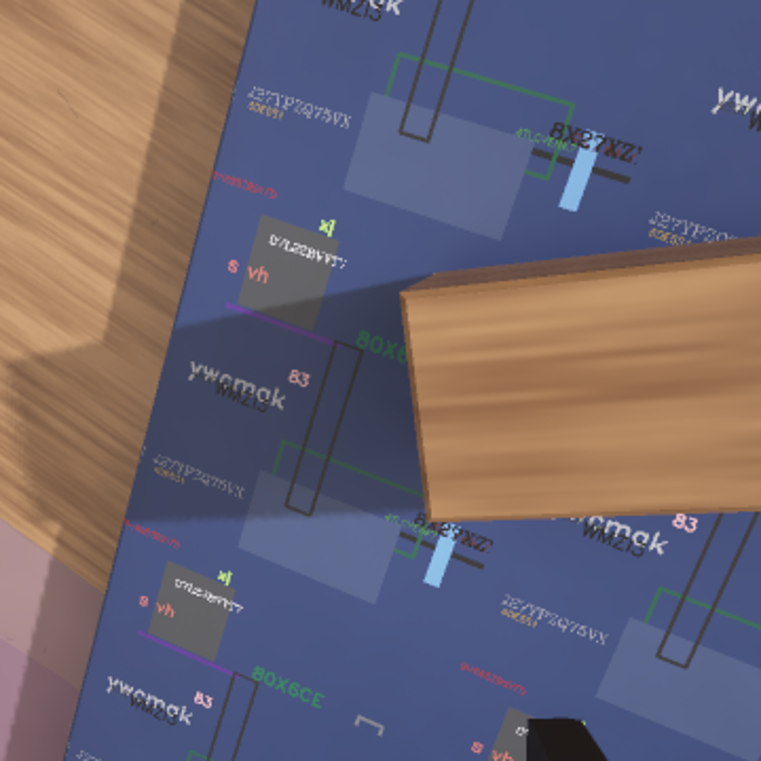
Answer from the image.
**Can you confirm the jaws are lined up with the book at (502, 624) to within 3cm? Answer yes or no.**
No.

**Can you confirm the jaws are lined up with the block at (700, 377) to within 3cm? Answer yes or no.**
No.

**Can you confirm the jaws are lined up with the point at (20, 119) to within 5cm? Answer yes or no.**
No.

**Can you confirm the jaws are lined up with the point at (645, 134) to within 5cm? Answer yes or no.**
No.

